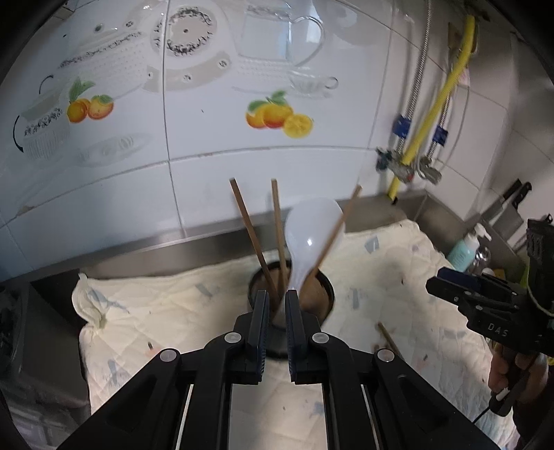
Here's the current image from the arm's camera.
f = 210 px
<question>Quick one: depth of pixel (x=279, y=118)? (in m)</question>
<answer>Estimated at 0.248 m.</answer>
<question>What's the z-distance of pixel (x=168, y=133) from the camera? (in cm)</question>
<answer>About 20.2 cm.</answer>
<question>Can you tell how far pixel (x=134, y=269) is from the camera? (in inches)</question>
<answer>Pixel (x=134, y=269) sits about 10.6 in away.</answer>
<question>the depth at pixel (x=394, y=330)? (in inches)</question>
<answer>About 12.5 in from the camera.</answer>
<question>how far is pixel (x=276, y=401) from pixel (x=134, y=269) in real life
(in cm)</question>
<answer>Close to 27.9 cm.</answer>
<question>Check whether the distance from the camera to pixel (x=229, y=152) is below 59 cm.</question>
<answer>yes</answer>
